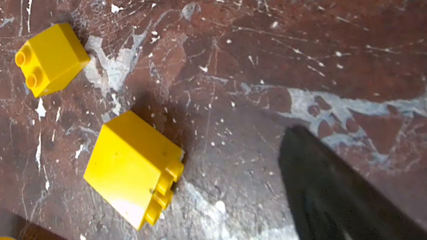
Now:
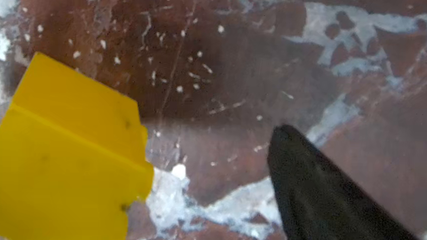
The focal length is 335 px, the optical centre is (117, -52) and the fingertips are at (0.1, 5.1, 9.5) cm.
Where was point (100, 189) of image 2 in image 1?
[140, 178]
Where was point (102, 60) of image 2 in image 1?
[166, 120]
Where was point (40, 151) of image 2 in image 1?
[114, 150]
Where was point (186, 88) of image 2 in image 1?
[217, 144]
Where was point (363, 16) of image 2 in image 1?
[337, 100]
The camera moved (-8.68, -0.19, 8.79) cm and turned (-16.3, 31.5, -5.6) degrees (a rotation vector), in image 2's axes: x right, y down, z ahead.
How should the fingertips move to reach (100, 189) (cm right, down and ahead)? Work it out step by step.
Same point in image 1: (140, 178)
Lens distortion: small
With the camera's turn undone = (140, 178) rotated by (16.3, -31.5, 5.6) degrees = (-67, 68)
Disparity in x = -67 - 100 = -167 px
Pixels from centre = -67 - 117 = -184 px
Depth = (focal length * move right - pixels from centre * move ahead) / disparity = (335 * (-8.68) - (-184) * 8.79) / (-167) = (-2907.8 - (-1617.36)) / (-167) = -1290.44 / (-167) = 7.7 cm
Right of the camera ≈ -0.4 cm
Down from the camera ≈ 5.2 cm
Offset = (right, down, depth) - fingertips = (-0.4, 5.2, 7.7) - (0.1, 5.1, 9.5) = (-0.5, 0.1, -1.8) cm
If I closed now, would that point be between the fingertips? yes
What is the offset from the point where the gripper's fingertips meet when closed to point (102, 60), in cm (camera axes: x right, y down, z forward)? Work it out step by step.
Same point in image 1: (166, 120)
Lens distortion: small
With the camera's turn undone = (166, 120) rotated by (16.3, -31.5, 5.6) degrees = (-36, 14)
Disparity in x = -36 - 102 = -138 px
Pixels from centre = -36 - 117 = -153 px
Depth = (focal length * move right - pixels from centre * move ahead) / disparity = (335 * (-8.68) - (-153) * 8.79) / (-138) = (-2907.8 - (-1344.87)) / (-138) = -1562.93 / (-138) = 11.3 cm
Right of the camera ≈ -0.5 cm
Down from the camera ≈ 3.5 cm
Offset = (right, down, depth) - fingertips = (-0.5, 3.5, 11.3) - (0.1, 5.1, 9.5) = (-0.6, -1.6, 1.8) cm
If I closed now, would that point be between the fingertips? no
